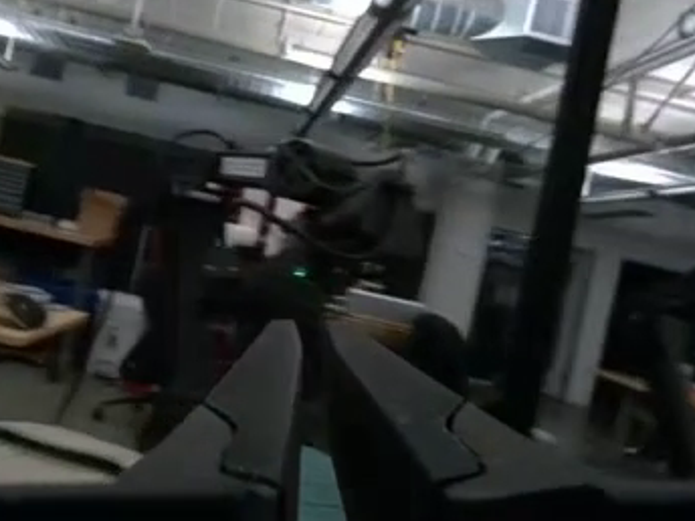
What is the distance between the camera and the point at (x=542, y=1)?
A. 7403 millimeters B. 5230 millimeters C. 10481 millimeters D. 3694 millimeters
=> D
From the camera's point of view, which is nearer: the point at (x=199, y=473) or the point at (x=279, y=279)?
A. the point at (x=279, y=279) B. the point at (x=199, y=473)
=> B
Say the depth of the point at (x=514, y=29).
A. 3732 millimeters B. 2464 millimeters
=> A
